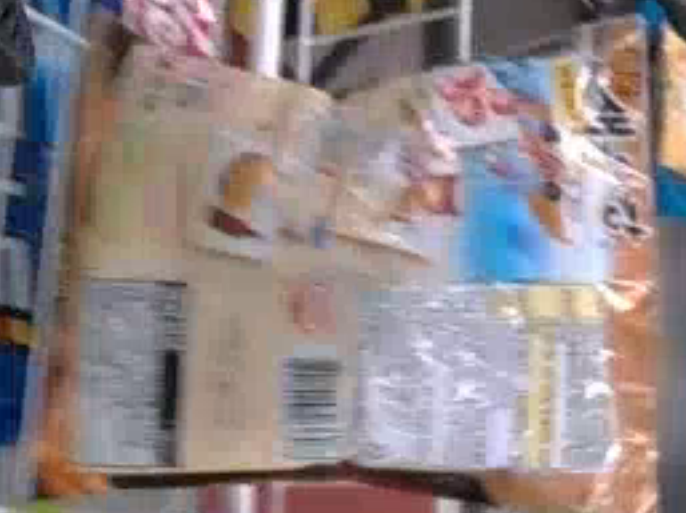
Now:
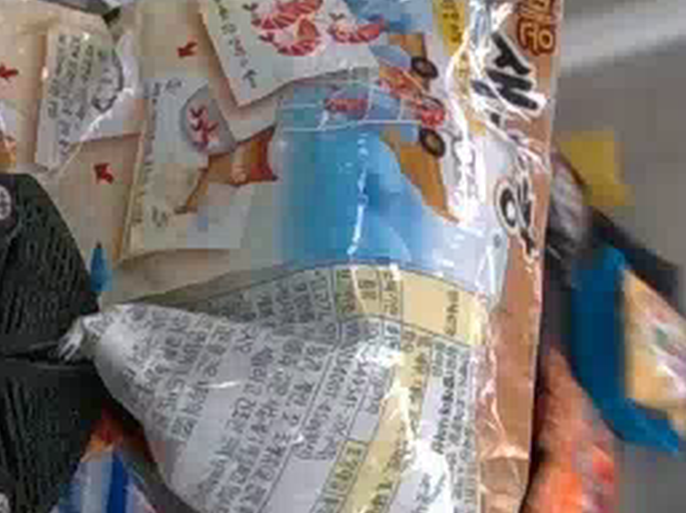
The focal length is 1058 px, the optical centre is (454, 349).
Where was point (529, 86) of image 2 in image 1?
moved
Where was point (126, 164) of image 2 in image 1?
moved
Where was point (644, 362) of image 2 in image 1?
[679, 123]
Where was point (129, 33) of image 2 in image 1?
moved
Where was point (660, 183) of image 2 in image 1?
out of view
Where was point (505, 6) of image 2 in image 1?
moved
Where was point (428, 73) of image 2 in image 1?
moved
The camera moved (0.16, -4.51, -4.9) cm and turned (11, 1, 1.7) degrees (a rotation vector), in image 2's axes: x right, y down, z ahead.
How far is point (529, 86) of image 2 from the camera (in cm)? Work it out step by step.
In image 1: it moved, so can't triangulate
Estimated depth ≈ 18.8 cm
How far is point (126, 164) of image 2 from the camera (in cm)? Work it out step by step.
In image 1: it moved, so can't triangulate
Estimated depth ≈ 18.2 cm
